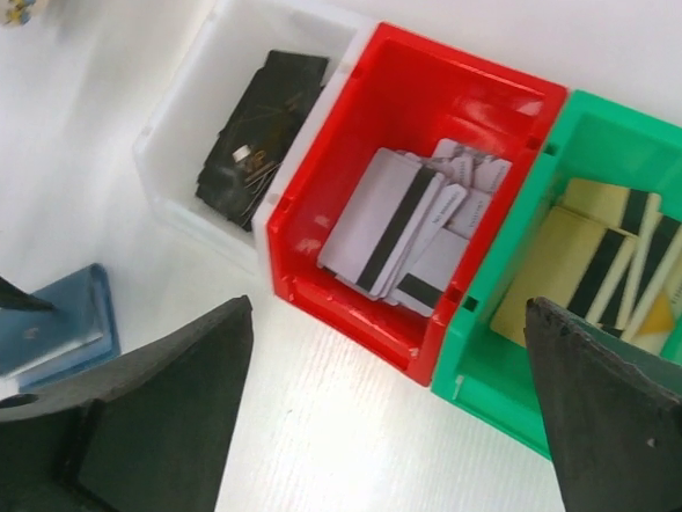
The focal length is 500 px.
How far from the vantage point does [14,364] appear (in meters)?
0.429

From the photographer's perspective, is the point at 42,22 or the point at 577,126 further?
the point at 42,22

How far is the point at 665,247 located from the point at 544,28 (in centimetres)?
17.3

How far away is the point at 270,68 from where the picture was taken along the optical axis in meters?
0.383

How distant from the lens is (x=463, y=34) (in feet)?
1.171

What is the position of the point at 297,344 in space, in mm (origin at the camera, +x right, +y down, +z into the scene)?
(-30, 63, 362)

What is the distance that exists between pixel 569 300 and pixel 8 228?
0.487 metres

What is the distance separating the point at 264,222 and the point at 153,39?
0.274m

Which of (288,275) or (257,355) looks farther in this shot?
(257,355)

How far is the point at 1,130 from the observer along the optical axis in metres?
0.518

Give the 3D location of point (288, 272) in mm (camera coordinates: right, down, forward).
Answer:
(-32, 11, 322)

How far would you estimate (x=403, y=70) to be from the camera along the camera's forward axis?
30.2 centimetres

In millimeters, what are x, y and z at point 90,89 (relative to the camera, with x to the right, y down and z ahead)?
(-229, -154, 485)

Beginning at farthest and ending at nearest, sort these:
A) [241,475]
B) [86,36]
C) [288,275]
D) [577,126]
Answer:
[86,36] → [241,475] → [288,275] → [577,126]

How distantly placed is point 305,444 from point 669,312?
24.6 cm

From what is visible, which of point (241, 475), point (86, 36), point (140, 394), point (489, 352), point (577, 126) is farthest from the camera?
point (86, 36)

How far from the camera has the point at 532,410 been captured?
259mm

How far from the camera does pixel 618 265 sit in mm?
278

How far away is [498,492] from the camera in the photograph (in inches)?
11.61

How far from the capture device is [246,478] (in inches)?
14.13

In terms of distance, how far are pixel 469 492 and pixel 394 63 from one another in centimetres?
26.6

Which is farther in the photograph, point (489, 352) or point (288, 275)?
point (288, 275)

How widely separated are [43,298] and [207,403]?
0.375 m
